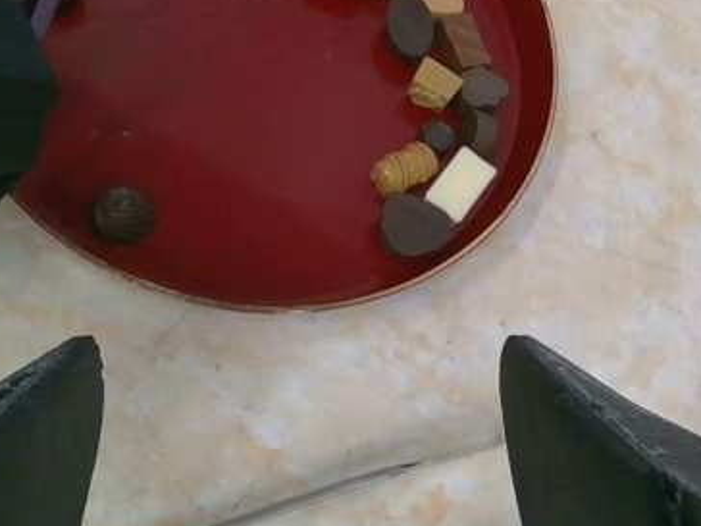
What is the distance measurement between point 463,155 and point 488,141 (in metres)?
0.016

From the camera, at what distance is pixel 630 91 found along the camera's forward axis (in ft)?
1.550

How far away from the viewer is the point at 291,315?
386 millimetres

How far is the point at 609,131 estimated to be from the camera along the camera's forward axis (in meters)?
0.459

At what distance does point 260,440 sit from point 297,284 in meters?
0.073

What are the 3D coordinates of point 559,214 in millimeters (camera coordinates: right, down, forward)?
(108, -25, 435)

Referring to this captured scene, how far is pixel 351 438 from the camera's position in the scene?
1.224 feet

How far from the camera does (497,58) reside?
1.489 ft

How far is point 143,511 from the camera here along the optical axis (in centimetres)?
34.4

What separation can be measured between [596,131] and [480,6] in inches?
3.73

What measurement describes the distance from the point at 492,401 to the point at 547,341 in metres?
0.043

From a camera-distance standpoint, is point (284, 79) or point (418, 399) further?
point (284, 79)

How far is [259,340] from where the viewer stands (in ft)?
1.242

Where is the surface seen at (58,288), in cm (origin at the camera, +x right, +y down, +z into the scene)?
(-13.0, 1.1, 36.7)

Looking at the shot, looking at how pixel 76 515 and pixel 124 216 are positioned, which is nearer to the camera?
pixel 76 515

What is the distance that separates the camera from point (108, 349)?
0.363 meters

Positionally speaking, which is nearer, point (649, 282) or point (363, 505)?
point (363, 505)

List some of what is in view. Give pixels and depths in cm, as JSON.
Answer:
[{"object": "chocolate", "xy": [426, 60], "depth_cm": 42.2}]
